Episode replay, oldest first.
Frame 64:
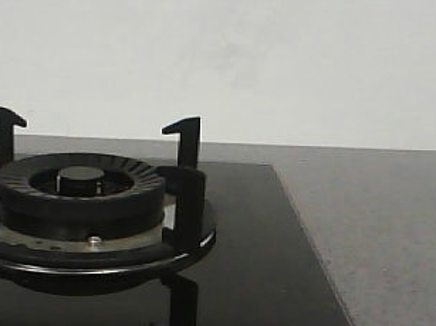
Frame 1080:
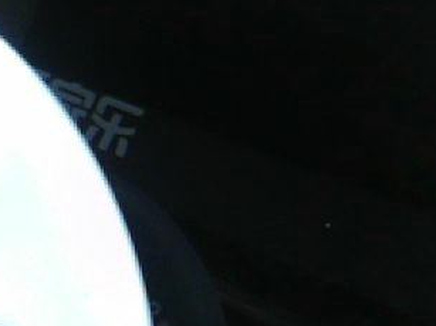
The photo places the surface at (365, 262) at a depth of 7.0 inches.
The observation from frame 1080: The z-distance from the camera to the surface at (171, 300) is 6.2 inches.
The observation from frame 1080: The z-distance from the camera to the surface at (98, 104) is 7.7 inches.
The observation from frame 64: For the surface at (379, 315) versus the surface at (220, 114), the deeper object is the surface at (220, 114).
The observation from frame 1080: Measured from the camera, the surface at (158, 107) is 7.6 inches away.
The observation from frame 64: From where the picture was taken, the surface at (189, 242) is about 15.9 inches away.
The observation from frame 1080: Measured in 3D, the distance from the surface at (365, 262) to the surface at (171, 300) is 2.0 inches.
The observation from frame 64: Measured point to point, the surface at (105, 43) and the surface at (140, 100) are 2.7 inches apart.
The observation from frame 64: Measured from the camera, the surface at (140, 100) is 28.6 inches away.
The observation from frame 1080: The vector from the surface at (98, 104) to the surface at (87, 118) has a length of 0.2 inches.
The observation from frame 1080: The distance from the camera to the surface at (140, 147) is 7.5 inches.
